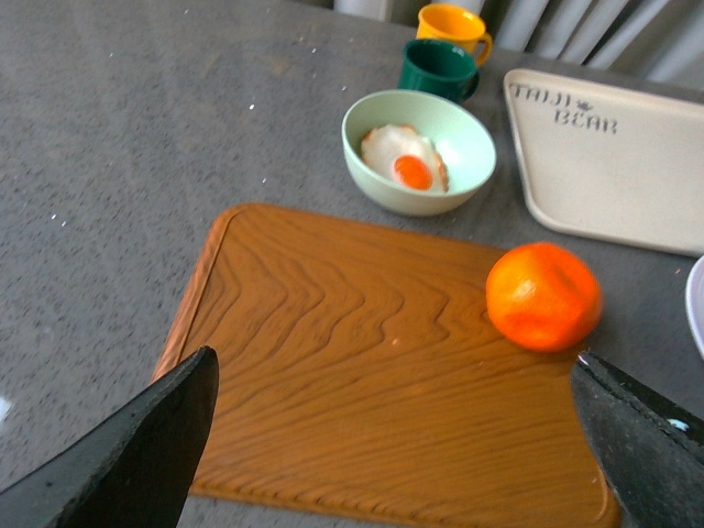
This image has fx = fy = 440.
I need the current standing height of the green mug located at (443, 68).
approx. 6.3 centimetres
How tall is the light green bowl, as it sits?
approx. 5.2 centimetres
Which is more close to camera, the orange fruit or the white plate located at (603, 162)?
the orange fruit
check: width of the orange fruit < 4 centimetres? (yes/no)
no
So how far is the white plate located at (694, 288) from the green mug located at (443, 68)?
approx. 30.6 centimetres
